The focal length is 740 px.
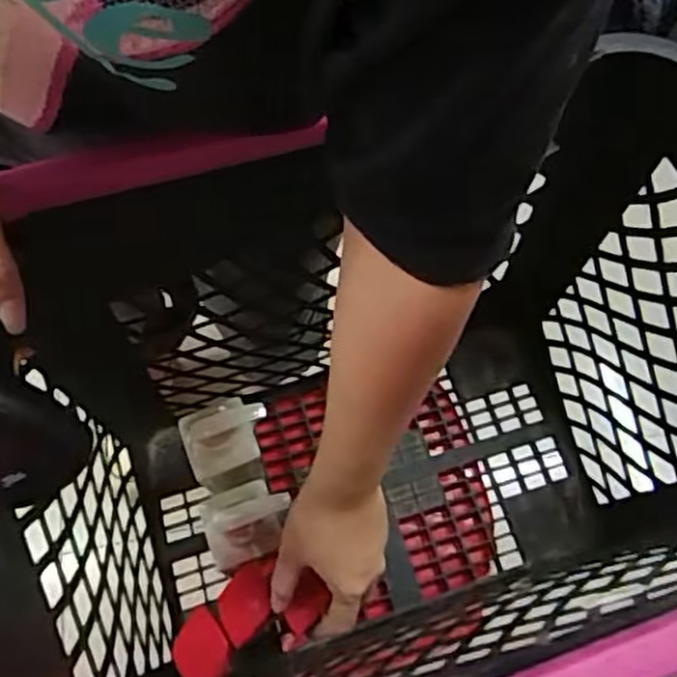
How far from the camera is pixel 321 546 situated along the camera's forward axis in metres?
0.538

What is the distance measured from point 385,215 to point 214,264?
28.4 centimetres

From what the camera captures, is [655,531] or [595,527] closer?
[655,531]

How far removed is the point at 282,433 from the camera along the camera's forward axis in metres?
0.858

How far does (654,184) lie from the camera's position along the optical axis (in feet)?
1.945

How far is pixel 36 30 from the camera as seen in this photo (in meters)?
0.335

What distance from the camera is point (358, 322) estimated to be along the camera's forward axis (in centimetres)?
41.5

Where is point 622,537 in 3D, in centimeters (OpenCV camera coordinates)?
(28.5, 19.2, 77.8)

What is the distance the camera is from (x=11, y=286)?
0.402 meters

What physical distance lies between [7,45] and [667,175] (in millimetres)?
483

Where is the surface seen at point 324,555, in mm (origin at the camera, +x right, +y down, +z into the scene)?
(-10, 146, 542)

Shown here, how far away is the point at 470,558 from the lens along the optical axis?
832mm

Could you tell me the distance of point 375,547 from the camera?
1.831 feet

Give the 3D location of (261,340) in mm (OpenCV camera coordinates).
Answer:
(-75, -3, 720)

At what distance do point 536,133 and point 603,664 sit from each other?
0.842ft

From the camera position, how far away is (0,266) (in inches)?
15.66

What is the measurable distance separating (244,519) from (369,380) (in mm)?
249

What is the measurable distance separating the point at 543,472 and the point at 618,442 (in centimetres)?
11.6

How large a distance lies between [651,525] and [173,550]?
1.555 feet
